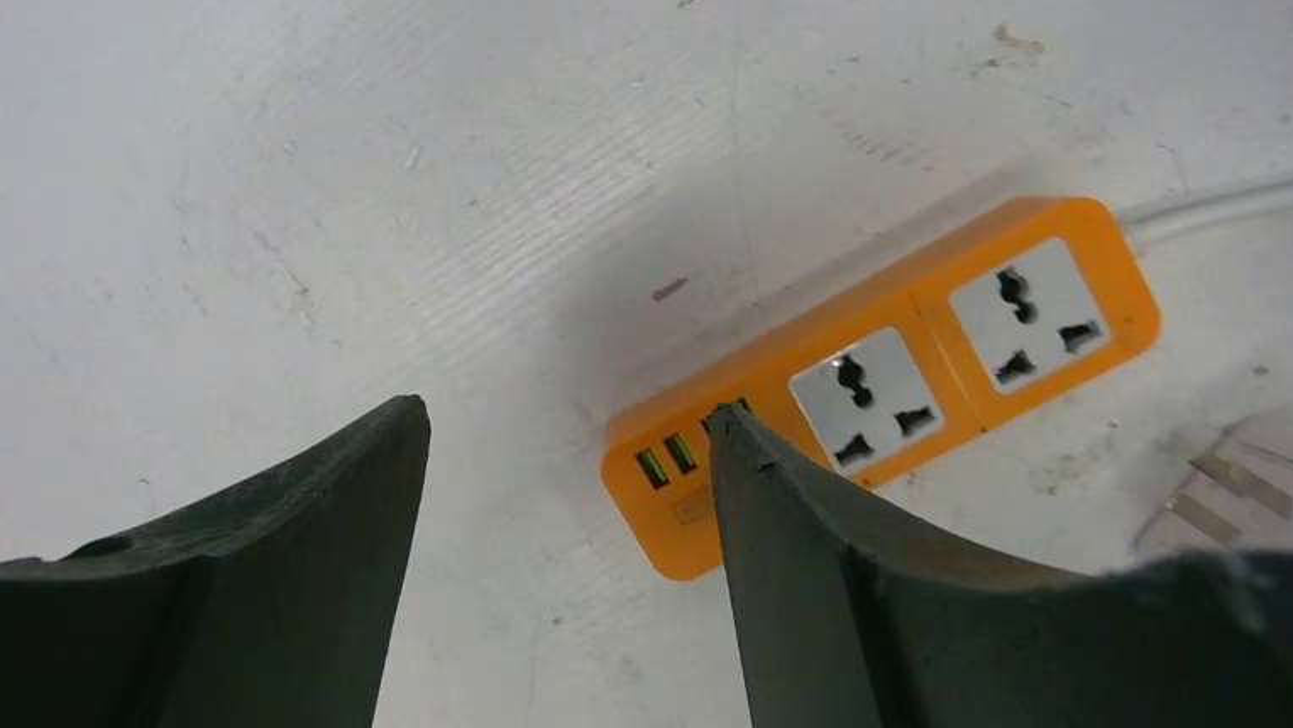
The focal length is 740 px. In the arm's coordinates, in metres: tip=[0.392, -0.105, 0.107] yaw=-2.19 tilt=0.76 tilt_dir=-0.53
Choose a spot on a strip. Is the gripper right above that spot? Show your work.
Strip: at (894, 373)
Going straight down, the gripper lands at: (602, 346)
Error right in the picture ≈ 0.085 m
Error up in the picture ≈ -0.001 m
Picture right, in the arm's axes = (cos(yaw), sin(yaw)) = (cos(-2.19), sin(-2.19)) = (-0.580, -0.814)
Picture up, in the arm's axes = (-sin(yaw), cos(yaw)) = (0.814, -0.580)
Move = error right · picture right + error up · picture up = 0.085 · (-0.580, -0.814) + (-0.001) · (0.814, -0.580) = (-0.050, -0.069) m
Target = tip + move = (0.392, -0.105) + (-0.050, -0.069) = (0.342, -0.174) m
Distance to move = √((-0.050)² + (-0.069)²) = 0.085 m
Lined up (within 0.02 m)? 0.085 ≥ 0.02, so no
